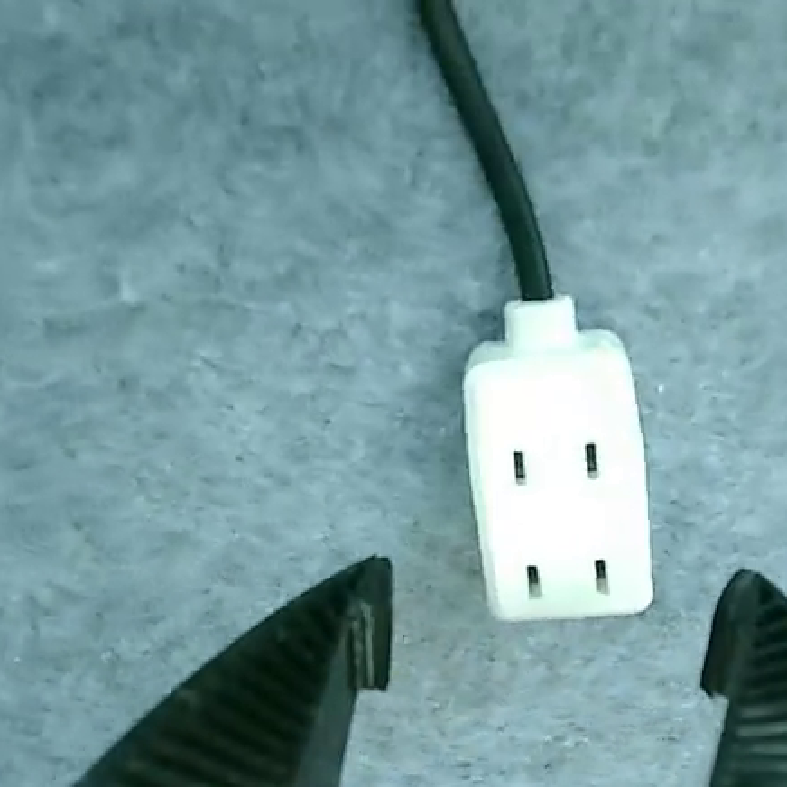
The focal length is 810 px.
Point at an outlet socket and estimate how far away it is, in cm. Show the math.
Location: (558, 435)
Edge pixels: (543, 301), (569, 618)
Apparent size = √((569 - 543)² + (618 - 301)²) = 318 px
Actual size ≈ 5.7 cm
Depth = focal length · actual size / apparent size = 810 · 5.7 / 318 = 14.5 cm
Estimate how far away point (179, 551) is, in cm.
18.0
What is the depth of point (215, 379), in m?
0.162
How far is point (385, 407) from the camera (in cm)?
16.2
